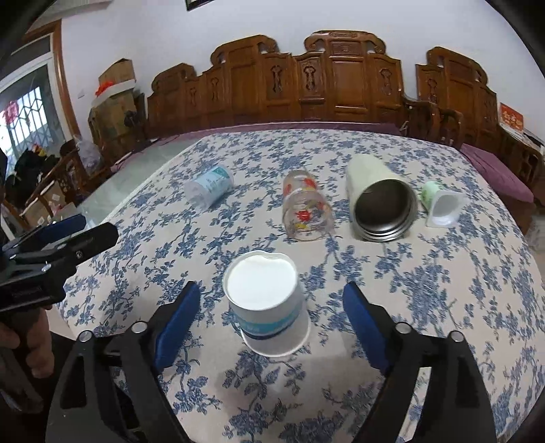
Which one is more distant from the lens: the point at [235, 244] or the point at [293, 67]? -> The point at [293, 67], I'd say.
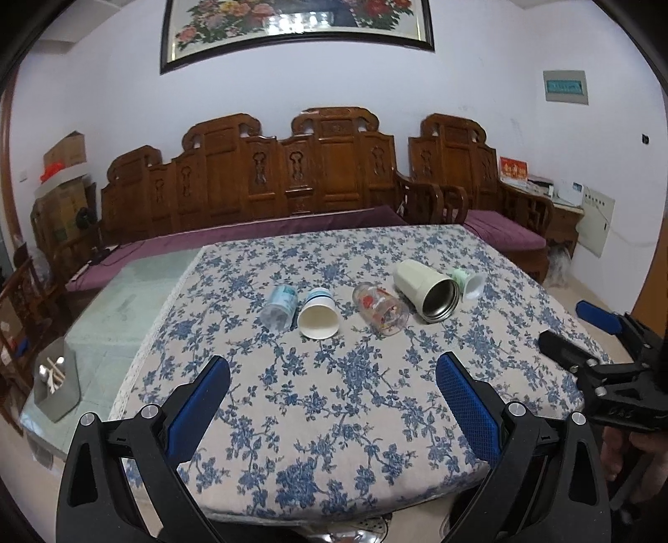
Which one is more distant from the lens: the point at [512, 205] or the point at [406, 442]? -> The point at [512, 205], I'd say.
